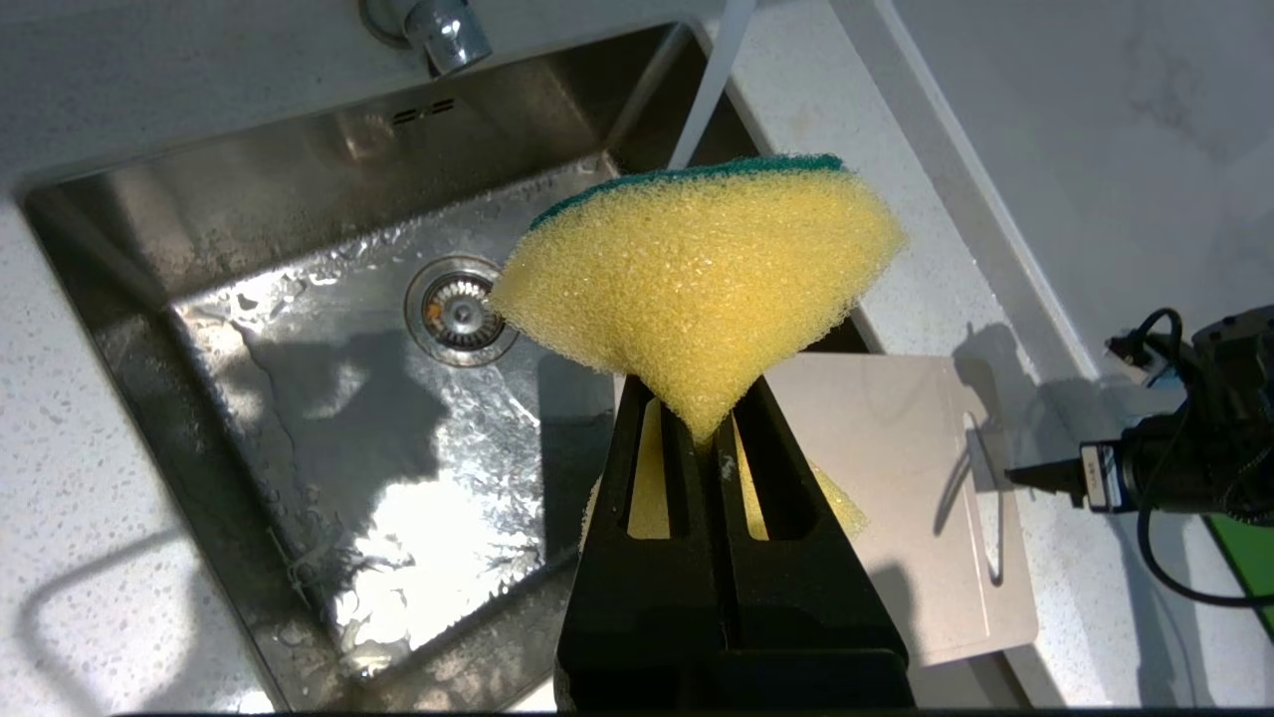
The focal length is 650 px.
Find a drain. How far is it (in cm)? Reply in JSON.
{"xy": [453, 322], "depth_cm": 61.7}
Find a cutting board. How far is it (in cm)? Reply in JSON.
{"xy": [887, 416], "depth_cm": 50.8}
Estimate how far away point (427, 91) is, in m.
0.455
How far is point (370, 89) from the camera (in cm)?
43.6
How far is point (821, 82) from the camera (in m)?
0.548
